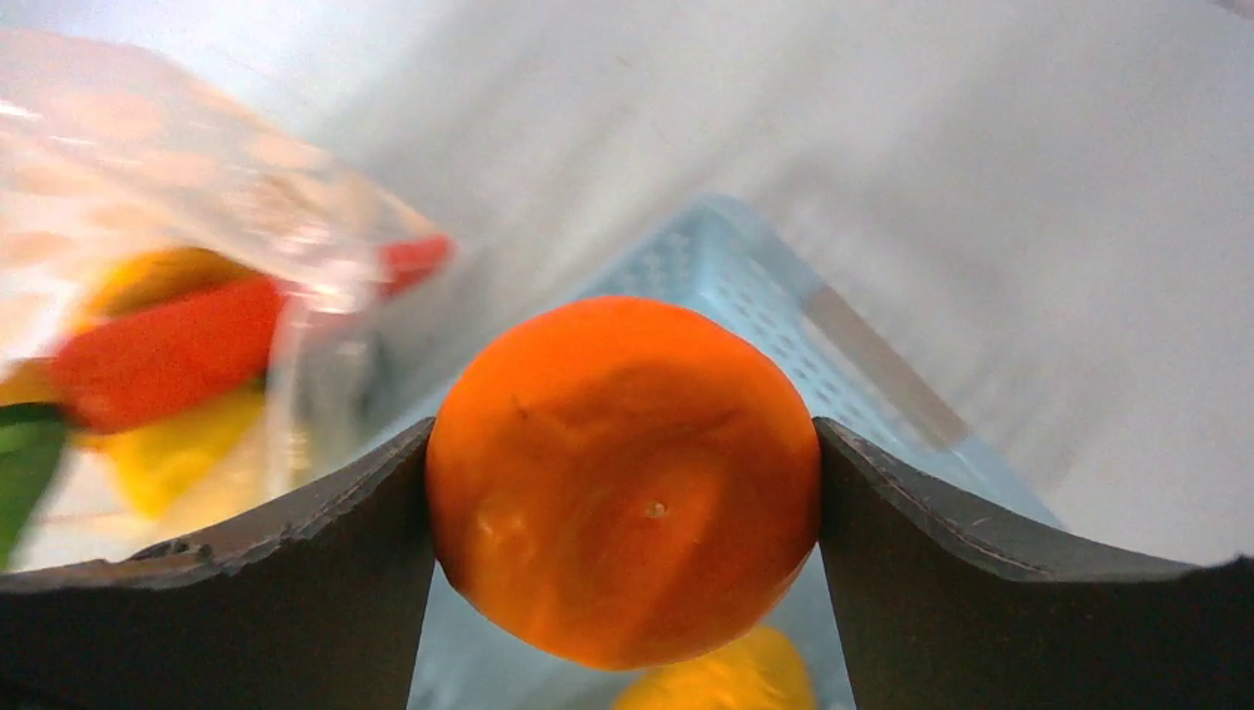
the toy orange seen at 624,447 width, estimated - 7 cm
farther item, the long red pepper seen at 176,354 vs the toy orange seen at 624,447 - the long red pepper
